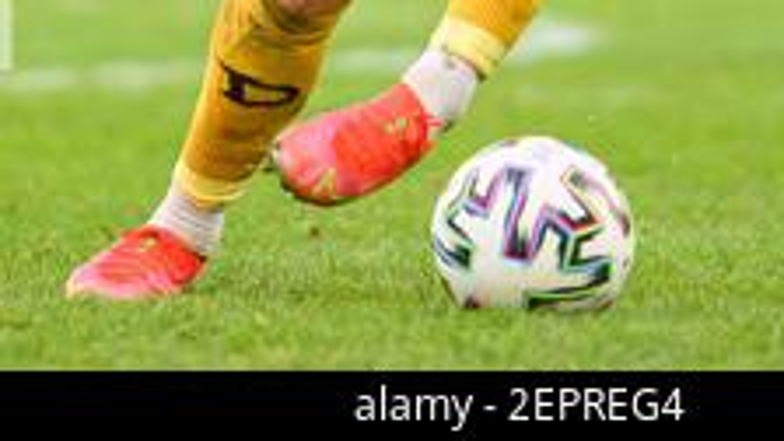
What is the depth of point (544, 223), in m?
10.641
